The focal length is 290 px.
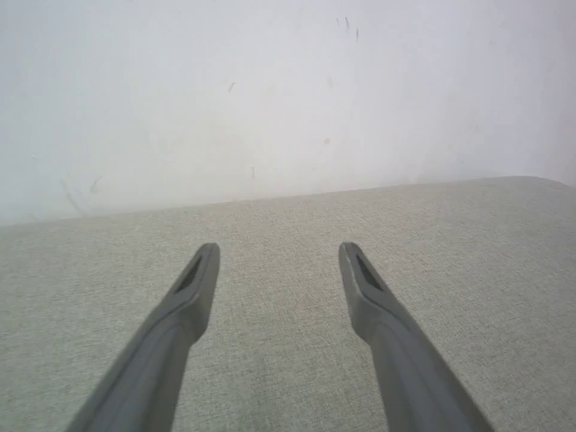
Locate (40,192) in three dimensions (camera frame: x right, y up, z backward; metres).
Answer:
(-0.347, 0.033, -0.408)

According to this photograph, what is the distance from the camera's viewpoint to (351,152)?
20.47 inches

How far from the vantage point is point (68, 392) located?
0.504 feet

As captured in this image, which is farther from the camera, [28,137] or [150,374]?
[28,137]

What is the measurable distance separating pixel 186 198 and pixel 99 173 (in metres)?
0.124

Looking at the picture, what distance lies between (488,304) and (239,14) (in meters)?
0.413

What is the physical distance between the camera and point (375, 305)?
7.5 centimetres

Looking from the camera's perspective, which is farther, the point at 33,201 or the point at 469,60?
the point at 469,60

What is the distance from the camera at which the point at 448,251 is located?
28.2 cm

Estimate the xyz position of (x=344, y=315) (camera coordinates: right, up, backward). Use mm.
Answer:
(40, -71, -206)

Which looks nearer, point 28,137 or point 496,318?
point 496,318

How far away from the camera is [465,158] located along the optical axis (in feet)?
1.979

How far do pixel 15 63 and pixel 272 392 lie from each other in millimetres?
442

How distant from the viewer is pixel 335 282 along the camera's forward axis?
23.6 cm

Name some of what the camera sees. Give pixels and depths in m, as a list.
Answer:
- white wall [268, 90]: 0.428 m

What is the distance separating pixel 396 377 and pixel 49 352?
210 mm

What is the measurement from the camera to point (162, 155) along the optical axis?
432 mm

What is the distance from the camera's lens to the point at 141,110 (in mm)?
395
